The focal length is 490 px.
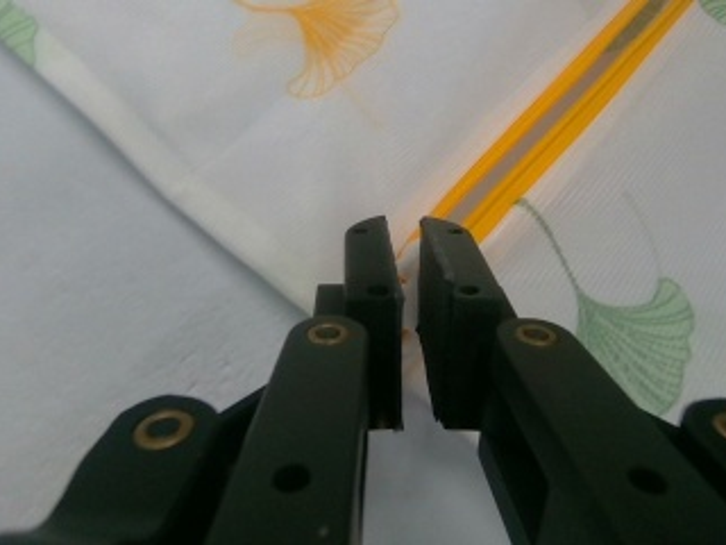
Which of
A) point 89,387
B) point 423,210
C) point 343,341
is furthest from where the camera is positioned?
point 423,210

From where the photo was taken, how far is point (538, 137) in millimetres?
148

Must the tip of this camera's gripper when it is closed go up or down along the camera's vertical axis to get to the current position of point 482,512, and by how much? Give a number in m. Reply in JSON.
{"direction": "down", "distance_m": 0.054}

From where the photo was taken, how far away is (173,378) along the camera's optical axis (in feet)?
0.392

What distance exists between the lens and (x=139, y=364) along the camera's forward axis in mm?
120

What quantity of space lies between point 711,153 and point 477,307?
0.404 ft

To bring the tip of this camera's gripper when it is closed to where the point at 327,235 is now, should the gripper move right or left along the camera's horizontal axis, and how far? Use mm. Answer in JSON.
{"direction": "left", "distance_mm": 21}

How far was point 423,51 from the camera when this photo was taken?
0.155 meters

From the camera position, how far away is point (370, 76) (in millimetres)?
150

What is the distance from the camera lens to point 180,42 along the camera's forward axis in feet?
0.490

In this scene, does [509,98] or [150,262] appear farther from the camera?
[509,98]

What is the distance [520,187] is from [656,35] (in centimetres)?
8.2

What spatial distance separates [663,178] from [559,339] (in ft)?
0.340

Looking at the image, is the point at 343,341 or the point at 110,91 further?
the point at 110,91

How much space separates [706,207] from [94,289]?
174 mm

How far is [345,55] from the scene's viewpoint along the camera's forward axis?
5.98 inches

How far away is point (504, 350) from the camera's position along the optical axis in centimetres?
7.2

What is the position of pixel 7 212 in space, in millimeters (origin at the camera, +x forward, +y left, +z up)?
(130, 93, 16)

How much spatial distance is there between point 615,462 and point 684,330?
0.101 m

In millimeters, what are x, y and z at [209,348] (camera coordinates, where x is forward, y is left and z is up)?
(122, 38, -19)

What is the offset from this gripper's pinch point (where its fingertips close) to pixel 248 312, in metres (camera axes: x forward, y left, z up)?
(0.015, 0.041, -0.008)

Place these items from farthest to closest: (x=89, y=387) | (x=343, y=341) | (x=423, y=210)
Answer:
1. (x=423, y=210)
2. (x=89, y=387)
3. (x=343, y=341)

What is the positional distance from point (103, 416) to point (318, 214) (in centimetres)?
7.2

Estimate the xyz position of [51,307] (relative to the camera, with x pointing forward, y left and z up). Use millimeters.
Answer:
(123, 77, -9)

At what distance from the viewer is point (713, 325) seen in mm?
133

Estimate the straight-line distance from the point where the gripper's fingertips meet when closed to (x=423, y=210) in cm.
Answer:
3.3
